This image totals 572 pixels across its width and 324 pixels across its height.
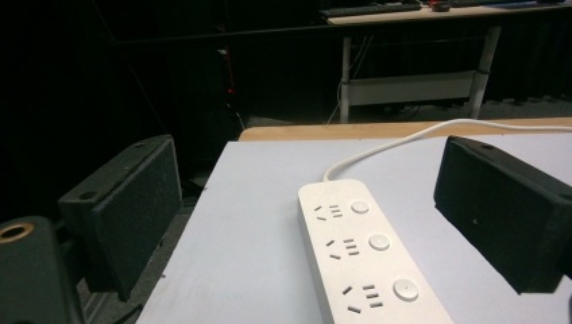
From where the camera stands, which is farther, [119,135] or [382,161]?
[119,135]

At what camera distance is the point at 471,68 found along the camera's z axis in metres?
2.08

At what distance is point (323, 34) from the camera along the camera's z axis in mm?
1082

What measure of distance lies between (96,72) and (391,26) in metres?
1.08

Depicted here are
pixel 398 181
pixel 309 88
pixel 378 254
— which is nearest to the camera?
pixel 378 254

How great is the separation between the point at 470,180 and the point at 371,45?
226.4 centimetres

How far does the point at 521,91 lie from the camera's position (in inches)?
91.06

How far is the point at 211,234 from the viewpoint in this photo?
290mm

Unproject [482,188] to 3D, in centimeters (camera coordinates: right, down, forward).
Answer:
(5.4, 0.7, 8.0)

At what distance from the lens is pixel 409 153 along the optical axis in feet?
1.31

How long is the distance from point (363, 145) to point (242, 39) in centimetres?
83.2

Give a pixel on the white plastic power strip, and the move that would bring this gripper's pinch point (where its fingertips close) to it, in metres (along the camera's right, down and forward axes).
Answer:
(364,249), offset (0.050, 0.064, 0.112)

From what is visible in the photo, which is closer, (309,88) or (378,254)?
(378,254)

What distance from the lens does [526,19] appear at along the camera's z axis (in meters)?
1.02

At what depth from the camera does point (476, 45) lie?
79.25 inches

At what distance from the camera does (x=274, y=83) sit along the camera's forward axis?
204.8 centimetres

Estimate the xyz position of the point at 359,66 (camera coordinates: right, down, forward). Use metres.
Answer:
(0.547, -0.712, 2.181)

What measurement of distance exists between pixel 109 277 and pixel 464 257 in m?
0.27
